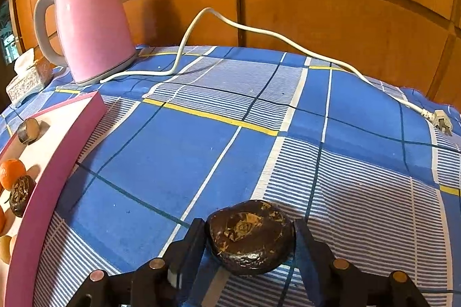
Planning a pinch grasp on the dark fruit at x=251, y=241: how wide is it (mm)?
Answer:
45 millimetres
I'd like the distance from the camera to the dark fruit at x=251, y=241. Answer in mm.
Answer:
98 millimetres
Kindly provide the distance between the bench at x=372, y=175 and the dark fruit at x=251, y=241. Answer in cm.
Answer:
12.4 centimetres
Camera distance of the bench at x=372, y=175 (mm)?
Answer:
158 millimetres
